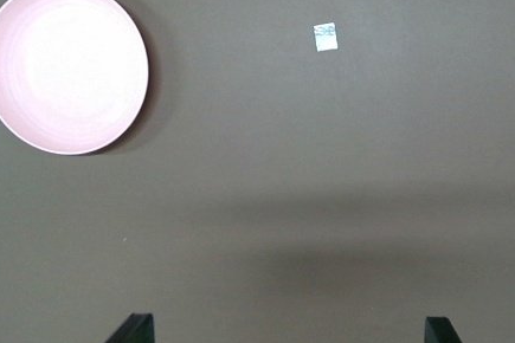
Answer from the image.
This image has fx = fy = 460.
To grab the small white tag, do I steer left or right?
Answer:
right
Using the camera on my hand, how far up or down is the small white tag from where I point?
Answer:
up 166 millimeters
